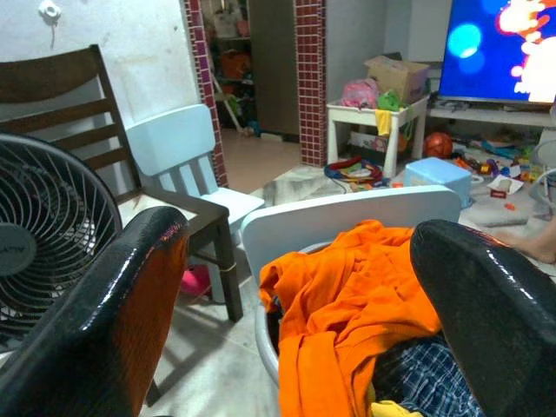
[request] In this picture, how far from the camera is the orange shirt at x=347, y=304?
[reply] Close to 416mm.
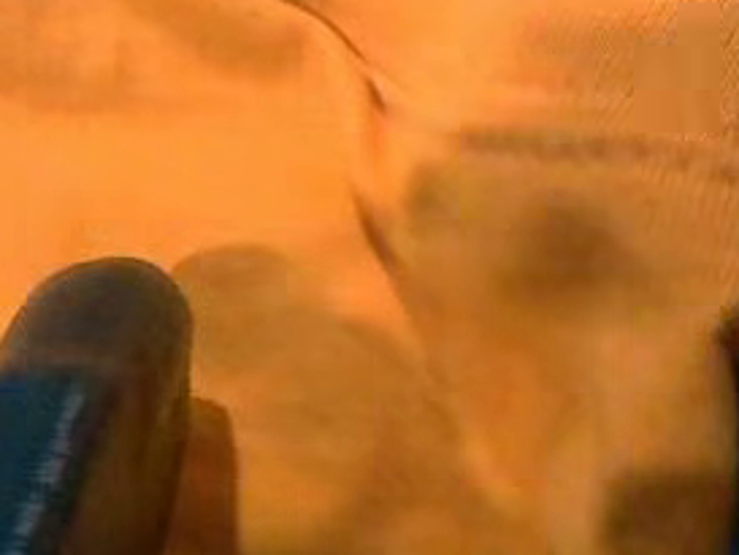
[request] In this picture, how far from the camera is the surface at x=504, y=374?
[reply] Close to 98mm.
